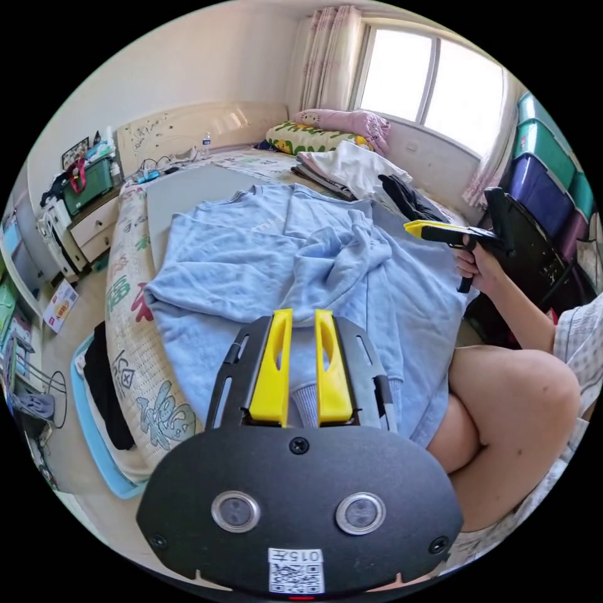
[request] How far does the point at (x=384, y=308) lie from the point of view of this shot (millimeters)?
[reply] about 260 mm
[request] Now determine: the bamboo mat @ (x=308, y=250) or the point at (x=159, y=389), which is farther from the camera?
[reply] This photo doesn't show any bamboo mat.
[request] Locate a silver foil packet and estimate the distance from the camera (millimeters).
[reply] I don't see a silver foil packet.
[request] how far between the point at (x=382, y=322) and the point at (x=271, y=249)
(in millimeters)
[reply] about 232 mm
